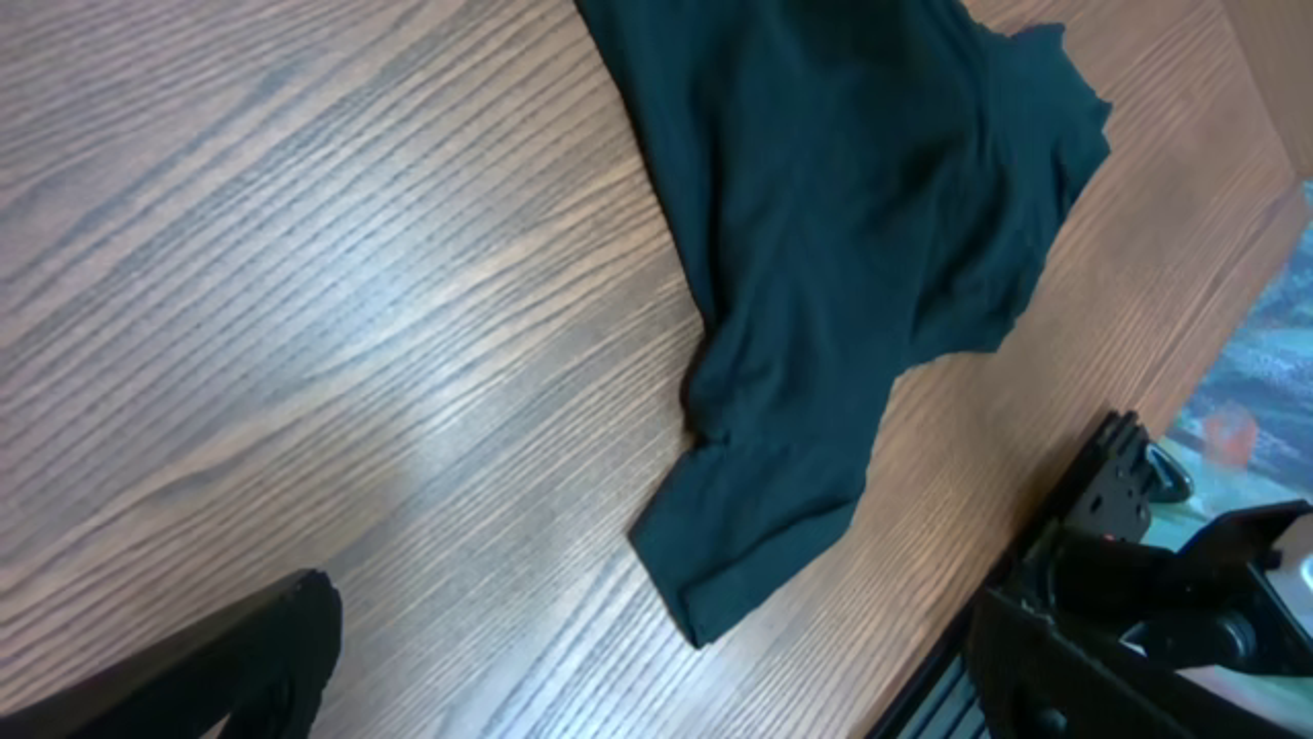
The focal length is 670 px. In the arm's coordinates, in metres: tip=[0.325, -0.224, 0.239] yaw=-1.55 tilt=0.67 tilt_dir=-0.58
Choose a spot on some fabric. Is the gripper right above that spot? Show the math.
Fabric: pixel (872, 142)
Going straight down, the gripper lands at: (444, 479)
Gap right in the image ≈ 0.269 m
Gap up in the image ≈ 0.217 m
Image right, in the arm's axes = (cos(yaw), sin(yaw)) = (cos(-1.55), sin(-1.55)) = (0.021, -1.000)
Image up, in the arm's axes = (-sin(yaw), cos(yaw)) = (1.000, 0.021)
Move = gap right × image right + gap up × image up = 0.269 × (0.021, -1.000) + 0.217 × (1.000, 0.021) = (0.223, -0.264) m
Goal = tip + move = (0.325, -0.224) + (0.223, -0.264) = (0.548, -0.488) m
Length of the move = √(0.223² + (-0.264)²) = 0.346 m
Lined up (within 0.02 m)? 0.346 ≥ 0.02, so no
